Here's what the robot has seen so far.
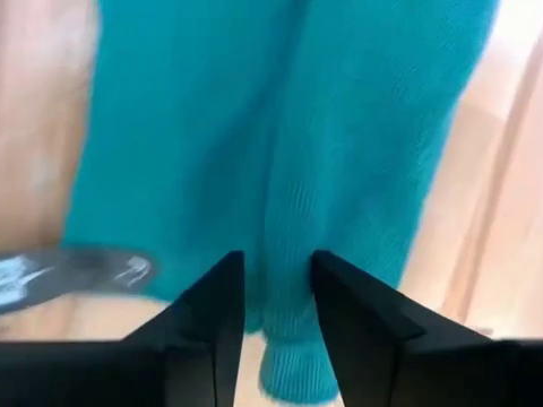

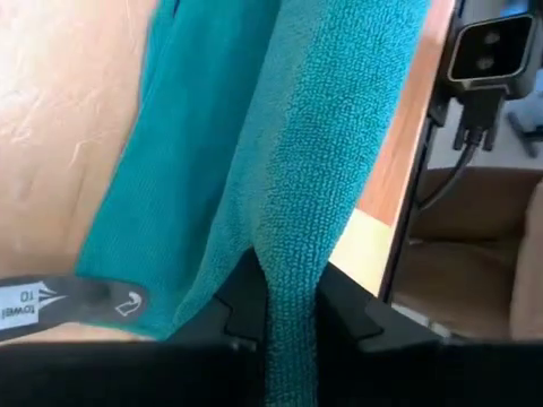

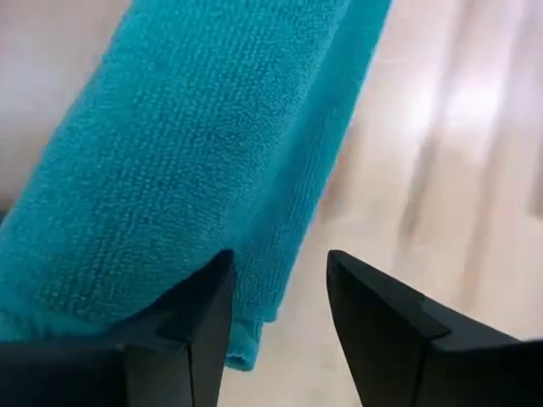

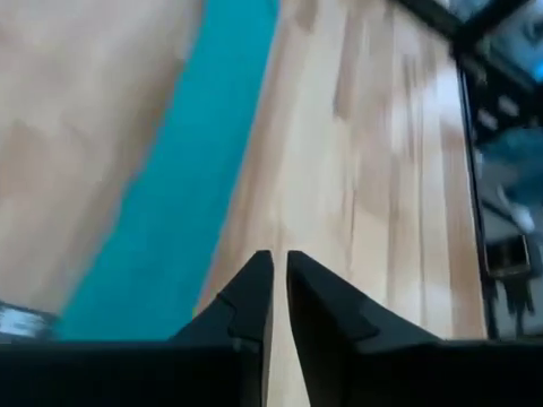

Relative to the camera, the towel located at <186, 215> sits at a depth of 0.282 m.
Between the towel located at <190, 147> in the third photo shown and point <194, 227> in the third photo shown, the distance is 0.020 m.
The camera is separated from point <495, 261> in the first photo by 0.219 m.
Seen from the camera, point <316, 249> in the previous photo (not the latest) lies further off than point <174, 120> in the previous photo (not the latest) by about 0.058 m.
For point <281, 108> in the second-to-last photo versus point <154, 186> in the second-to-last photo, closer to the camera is point <154, 186> in the second-to-last photo.
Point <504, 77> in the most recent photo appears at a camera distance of 0.749 m.
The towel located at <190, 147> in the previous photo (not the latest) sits 0.091 m from the camera.
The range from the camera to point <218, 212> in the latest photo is 0.298 m.
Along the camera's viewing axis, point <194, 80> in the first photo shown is 0.121 m out.
